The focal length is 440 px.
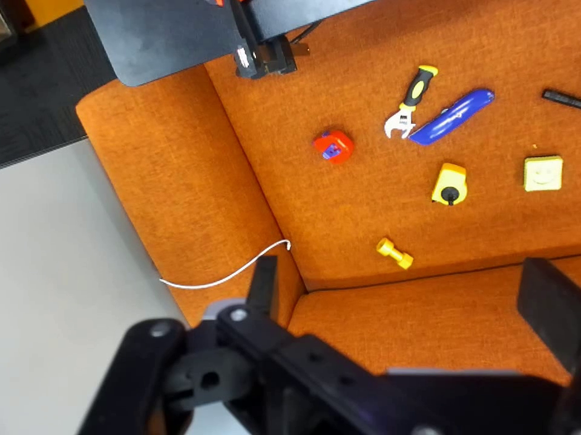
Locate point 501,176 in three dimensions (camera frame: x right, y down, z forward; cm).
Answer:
(32.8, -6.4, 67.0)

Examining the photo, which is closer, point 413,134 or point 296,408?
point 296,408

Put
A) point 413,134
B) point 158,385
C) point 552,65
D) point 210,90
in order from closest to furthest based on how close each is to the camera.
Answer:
1. point 158,385
2. point 552,65
3. point 413,134
4. point 210,90

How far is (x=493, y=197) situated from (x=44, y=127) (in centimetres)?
164.8

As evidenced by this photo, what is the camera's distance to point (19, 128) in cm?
176.6

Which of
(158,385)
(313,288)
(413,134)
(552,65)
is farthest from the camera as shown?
(313,288)

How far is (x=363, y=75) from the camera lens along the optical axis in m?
0.677

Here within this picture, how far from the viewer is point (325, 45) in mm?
678

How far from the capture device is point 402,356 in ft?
2.223

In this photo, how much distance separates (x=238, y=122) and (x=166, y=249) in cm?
26.8

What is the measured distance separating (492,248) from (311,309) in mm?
352

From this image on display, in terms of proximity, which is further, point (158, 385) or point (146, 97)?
point (146, 97)

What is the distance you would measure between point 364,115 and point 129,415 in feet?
2.191

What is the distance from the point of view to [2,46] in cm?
160.1

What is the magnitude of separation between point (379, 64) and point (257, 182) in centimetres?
31.1

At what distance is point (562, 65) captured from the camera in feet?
1.909

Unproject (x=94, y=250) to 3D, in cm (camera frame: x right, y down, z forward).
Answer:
(-34.0, 5.8, 79.9)

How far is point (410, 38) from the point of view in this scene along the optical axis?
0.633 meters

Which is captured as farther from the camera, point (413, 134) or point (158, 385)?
point (413, 134)

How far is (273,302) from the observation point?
132mm

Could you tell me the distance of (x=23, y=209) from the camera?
706 millimetres

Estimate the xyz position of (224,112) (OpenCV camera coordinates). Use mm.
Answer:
(-116, -187, 798)

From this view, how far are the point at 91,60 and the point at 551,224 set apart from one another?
1.505 metres
